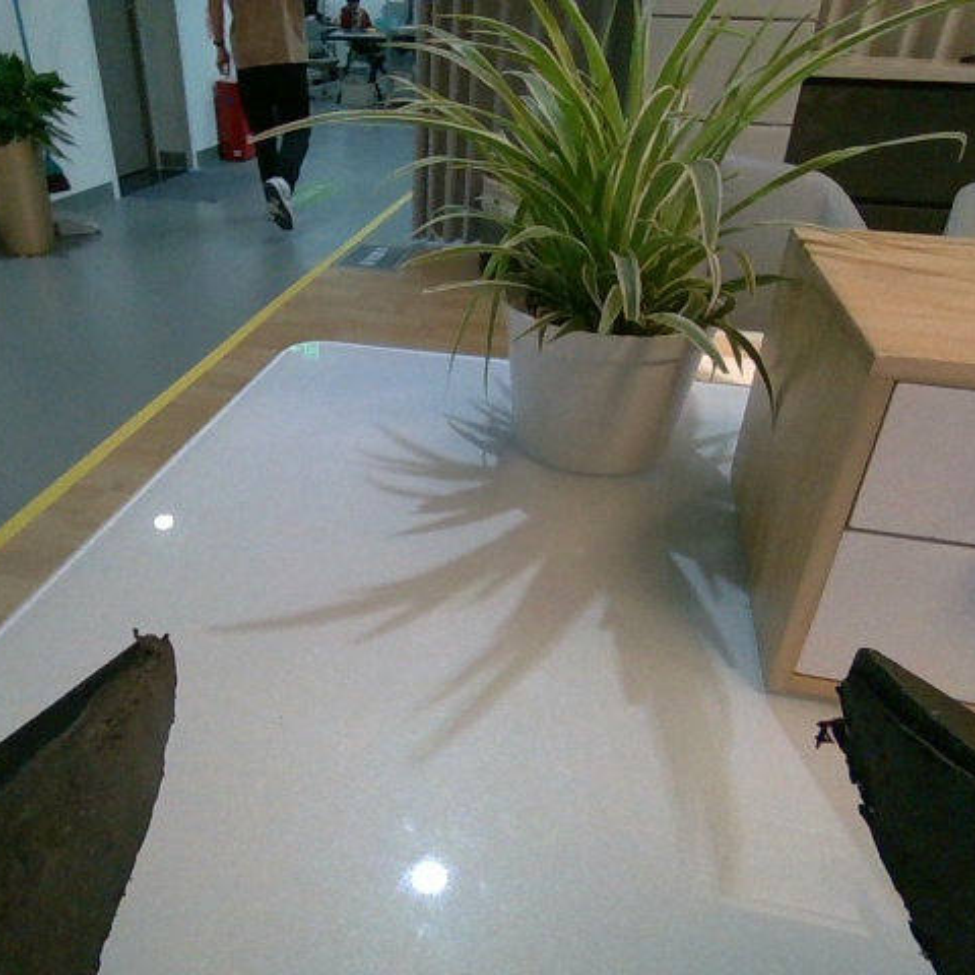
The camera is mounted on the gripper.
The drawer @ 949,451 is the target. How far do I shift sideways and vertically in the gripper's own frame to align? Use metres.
right: 0.237, down: 0.101
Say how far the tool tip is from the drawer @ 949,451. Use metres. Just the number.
0.367
